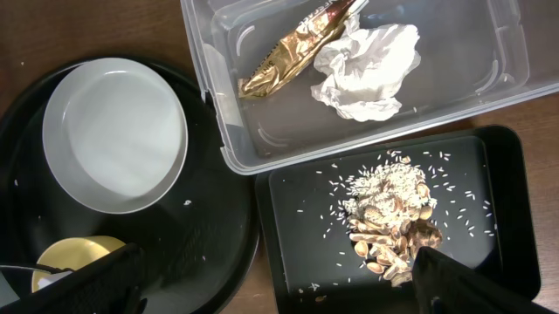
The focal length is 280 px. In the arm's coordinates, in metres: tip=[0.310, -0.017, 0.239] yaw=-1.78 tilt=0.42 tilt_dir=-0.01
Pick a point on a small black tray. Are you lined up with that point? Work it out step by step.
Small black tray: pixel (484, 167)
Going straight down, the gripper lands at: (296, 183)
Error right in the picture ≈ 0.212 m
Error up in the picture ≈ 0.023 m
Picture right, in the arm's axes = (cos(yaw), sin(yaw)) = (cos(-1.78), sin(-1.78)) = (-0.208, -0.978)
Picture up, in the arm's axes = (-sin(yaw), cos(yaw)) = (0.978, -0.208)
Move = error right × picture right + error up × picture up = 0.212 × (-0.208, -0.978) + 0.023 × (0.978, -0.208) = (-0.022, -0.212) m
Target = tip + move = (0.310, -0.017) + (-0.022, -0.212) = (0.288, -0.229) m
Distance to move = √((-0.022)² + (-0.212)²) = 0.213 m
Lined up (within 0.02 m)? 0.213 ≥ 0.02, so no
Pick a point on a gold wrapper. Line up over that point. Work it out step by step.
Gold wrapper: pixel (319, 30)
Going straight down, the gripper lands at: (296, 183)
Error right in the picture ≈ 0.024 m
Error up in the picture ≈ 0.168 m
Picture right, in the arm's axes = (cos(yaw), sin(yaw)) = (cos(-1.78), sin(-1.78)) = (-0.208, -0.978)
Picture up, in the arm's axes = (-sin(yaw), cos(yaw)) = (0.978, -0.208)
Move = error right × picture right + error up × picture up = 0.024 × (-0.208, -0.978) + 0.168 × (0.978, -0.208) = (0.159, -0.058) m
Target = tip + move = (0.310, -0.017) + (0.159, -0.058) = (0.469, -0.075) m
Distance to move = √(0.159² + (-0.058)²) = 0.169 m
Lined up before the move (within 0.02 m)? 0.169 ≥ 0.02, so no
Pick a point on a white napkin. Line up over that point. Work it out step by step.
White napkin: pixel (368, 60)
Going straight down, the gripper lands at: (296, 183)
Error right in the picture ≈ 0.069 m
Error up in the picture ≈ 0.126 m
Picture right, in the arm's axes = (cos(yaw), sin(yaw)) = (cos(-1.78), sin(-1.78)) = (-0.208, -0.978)
Picture up, in the arm's axes = (-sin(yaw), cos(yaw)) = (0.978, -0.208)
Move = error right × picture right + error up × picture up = 0.069 × (-0.208, -0.978) + 0.126 × (0.978, -0.208) = (0.109, -0.094) m
Target = tip + move = (0.310, -0.017) + (0.109, -0.094) = (0.419, -0.111) m
Distance to move = √(0.109² + (-0.094)²) = 0.144 m
Lined up before the move (within 0.02 m)? 0.144 ≥ 0.02, so no
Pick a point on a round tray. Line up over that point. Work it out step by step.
Round tray: pixel (195, 231)
Going straight down, the gripper lands at: (296, 183)
Error right in the picture ≈ -0.124 m
Error up in the picture ≈ -0.064 m
Picture right, in the arm's axes = (cos(yaw), sin(yaw)) = (cos(-1.78), sin(-1.78)) = (-0.208, -0.978)
Picture up, in the arm's axes = (-sin(yaw), cos(yaw)) = (0.978, -0.208)
Move = error right × picture right + error up × picture up = -0.124 × (-0.208, -0.978) + (-0.064) × (0.978, -0.208) = (-0.037, 0.135) m
Target = tip + move = (0.310, -0.017) + (-0.037, 0.135) = (0.273, 0.118) m
Distance to move = √((-0.037)² + 0.135²) = 0.140 m
Lined up before the move (within 0.02 m)? 0.140 ≥ 0.02, so no
